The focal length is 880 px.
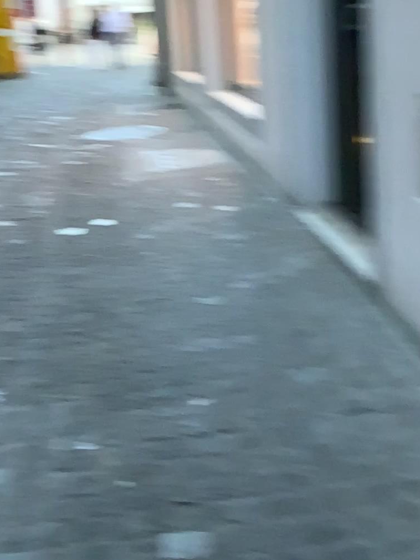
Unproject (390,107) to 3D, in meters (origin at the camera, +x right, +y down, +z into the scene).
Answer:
(0.49, -0.47, 2.37)

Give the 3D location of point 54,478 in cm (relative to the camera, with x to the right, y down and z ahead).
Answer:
(-41, 52, 238)

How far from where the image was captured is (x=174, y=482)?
2310 mm

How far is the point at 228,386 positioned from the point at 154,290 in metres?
1.00

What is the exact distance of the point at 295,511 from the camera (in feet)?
7.05

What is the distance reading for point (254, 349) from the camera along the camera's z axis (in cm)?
304

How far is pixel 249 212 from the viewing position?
480 cm

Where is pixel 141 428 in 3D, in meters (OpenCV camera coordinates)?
(-0.20, 0.42, 2.59)

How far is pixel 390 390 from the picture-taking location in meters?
2.67

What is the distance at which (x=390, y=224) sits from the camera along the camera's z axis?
250 centimetres

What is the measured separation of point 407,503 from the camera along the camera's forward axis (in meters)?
2.14

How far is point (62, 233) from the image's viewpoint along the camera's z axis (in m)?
4.60

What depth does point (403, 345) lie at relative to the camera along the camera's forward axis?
2946mm
